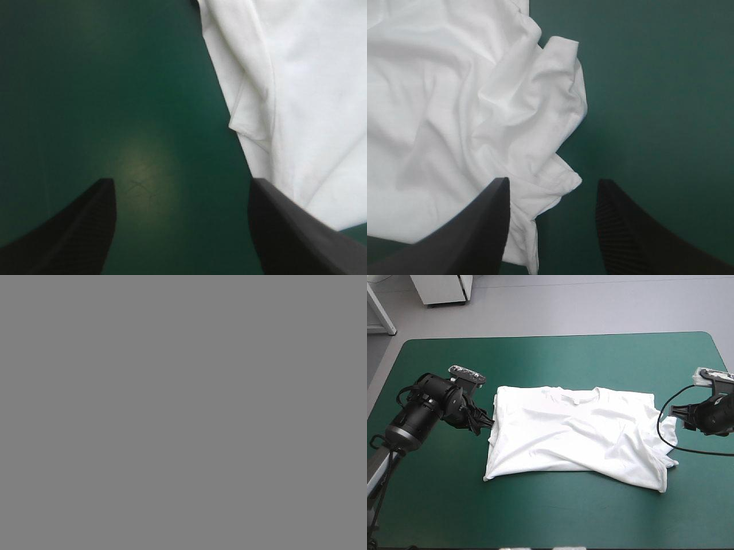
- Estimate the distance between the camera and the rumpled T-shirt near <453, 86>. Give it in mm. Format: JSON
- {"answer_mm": 298}
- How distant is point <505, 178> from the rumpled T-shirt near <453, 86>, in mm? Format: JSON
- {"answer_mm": 208}
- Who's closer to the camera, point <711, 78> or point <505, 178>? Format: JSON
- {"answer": "point <505, 178>"}
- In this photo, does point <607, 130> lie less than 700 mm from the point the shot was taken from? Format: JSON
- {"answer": true}
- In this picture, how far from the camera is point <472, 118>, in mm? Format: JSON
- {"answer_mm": 295}
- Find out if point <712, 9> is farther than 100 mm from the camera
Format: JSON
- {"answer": true}
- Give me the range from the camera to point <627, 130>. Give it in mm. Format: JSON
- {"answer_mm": 278}
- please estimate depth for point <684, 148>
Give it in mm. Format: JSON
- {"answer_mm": 272}
